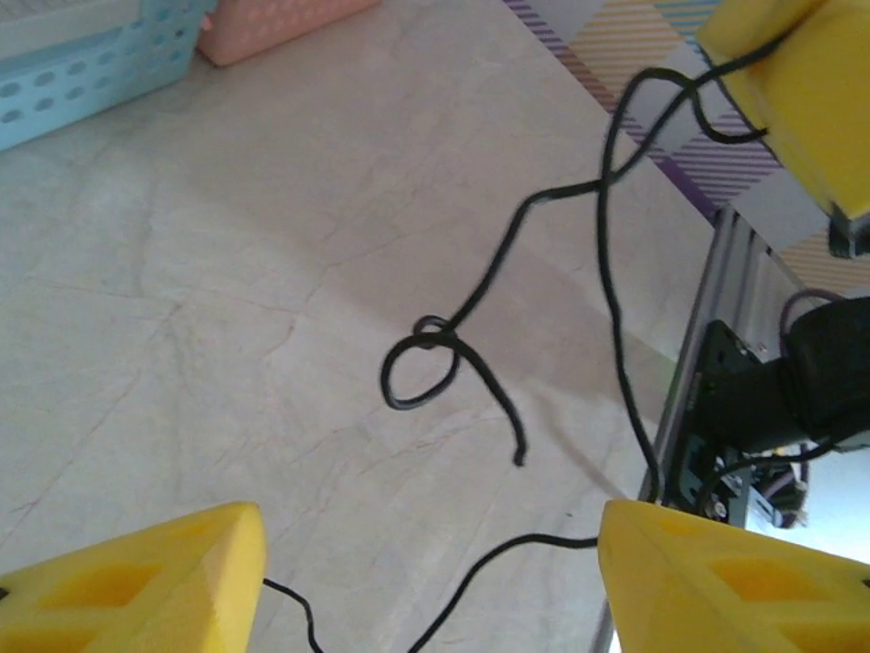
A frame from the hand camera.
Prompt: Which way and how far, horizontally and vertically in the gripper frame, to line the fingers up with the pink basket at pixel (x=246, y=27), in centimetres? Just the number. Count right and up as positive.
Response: -10.1, 9.3

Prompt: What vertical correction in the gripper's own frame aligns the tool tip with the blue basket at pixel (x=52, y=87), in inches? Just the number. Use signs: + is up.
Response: 2.6

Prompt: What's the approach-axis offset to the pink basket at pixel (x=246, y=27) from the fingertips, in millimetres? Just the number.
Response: 272

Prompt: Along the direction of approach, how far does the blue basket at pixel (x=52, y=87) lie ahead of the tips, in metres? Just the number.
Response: 0.176

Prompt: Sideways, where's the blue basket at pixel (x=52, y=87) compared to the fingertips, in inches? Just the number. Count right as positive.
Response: -6.2

